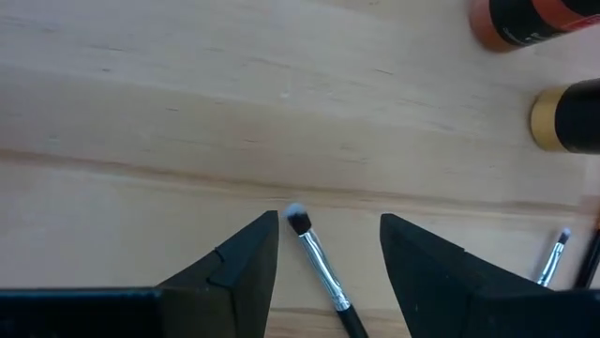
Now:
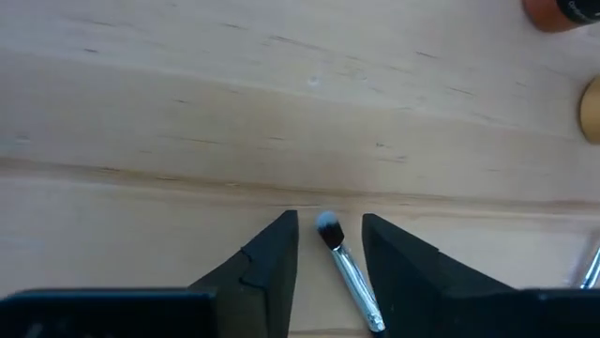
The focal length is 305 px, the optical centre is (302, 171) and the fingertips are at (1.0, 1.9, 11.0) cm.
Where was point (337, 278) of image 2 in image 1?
[305, 261]
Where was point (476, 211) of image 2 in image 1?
[432, 207]
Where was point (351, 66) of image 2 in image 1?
[318, 81]
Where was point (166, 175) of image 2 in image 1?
[163, 170]
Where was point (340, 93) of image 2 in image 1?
[309, 104]
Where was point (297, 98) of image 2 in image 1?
[271, 108]
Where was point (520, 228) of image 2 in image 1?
[477, 225]
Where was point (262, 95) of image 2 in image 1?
[241, 105]
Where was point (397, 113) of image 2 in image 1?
[361, 121]
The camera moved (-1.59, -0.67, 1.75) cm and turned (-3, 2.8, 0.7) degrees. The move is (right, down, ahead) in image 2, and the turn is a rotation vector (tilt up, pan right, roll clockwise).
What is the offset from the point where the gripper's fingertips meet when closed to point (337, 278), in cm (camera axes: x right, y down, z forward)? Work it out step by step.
Same point in image 1: (305, 261)
Lens distortion: small
Without the rotation = (305, 261) rotated by (3, -2.8, -0.7) degrees = (291, 244)
Parallax in x = 291 - 337 = -46 px
Pixels from centre = 291 - 302 = -11 px
Depth = (focal length · move right - pixels from centre · move ahead) / parallax = (305 · (-1.59) - (-11) · 1.75) / (-46) = (-484.95 - (-19.25)) / (-46) = -465.7 / (-46) = 10.1 cm
Right of the camera = (x - centre x) · depth / focal length = (337 - 302) · 10.1 / 305 = 1.2 cm
Down from the camera = (y - centre y) · depth / focal length = (278 - 171) · 10.1 / 305 = 3.5 cm
Offset = (right, down, depth) - fingertips = (1.2, 3.5, 10.1) - (1.0, 1.9, 11.0) = (0.2, 1.6, -0.9) cm
Would the fingertips close on that exact spot? maybe
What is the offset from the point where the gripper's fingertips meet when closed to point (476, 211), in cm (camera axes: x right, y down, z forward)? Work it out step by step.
Same point in image 1: (432, 207)
Lens distortion: small
Without the rotation = (432, 207) rotated by (3, -2.8, -0.7) degrees = (415, 189)
Parallax in x = 415 - 476 = -61 px
Pixels from centre = 415 - 302 = 113 px
Depth = (focal length · move right - pixels from centre · move ahead) / parallax = (305 · (-1.59) - 113 · 1.75) / (-61) = (-484.95 - 197.75) / (-61) = -682.7 / (-61) = 11.2 cm
Right of the camera = (x - centre x) · depth / focal length = (476 - 302) · 11.2 / 305 = 6.4 cm
Down from the camera = (y - centre y) · depth / focal length = (211 - 171) · 11.2 / 305 = 1.5 cm
Offset = (right, down, depth) - fingertips = (6.4, 1.5, 11.2) - (1.0, 1.9, 11.0) = (5.4, -0.4, 0.2) cm
Would the fingertips close on that exact spot? no
